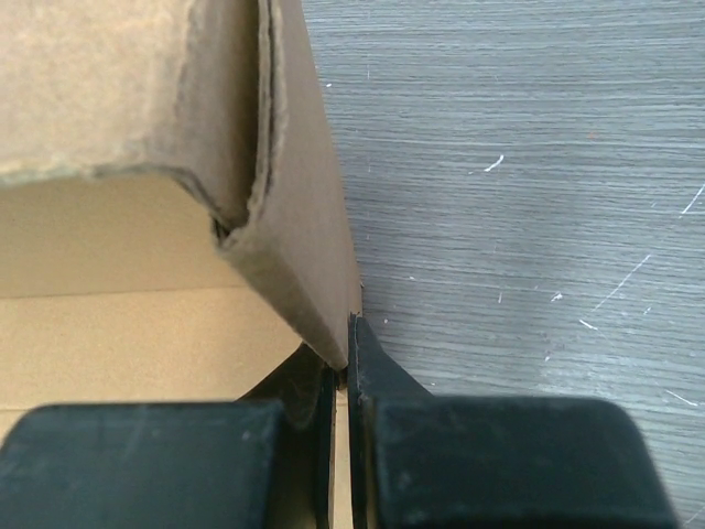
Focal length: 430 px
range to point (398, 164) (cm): 22.9
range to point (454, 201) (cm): 22.0
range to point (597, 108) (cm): 21.3
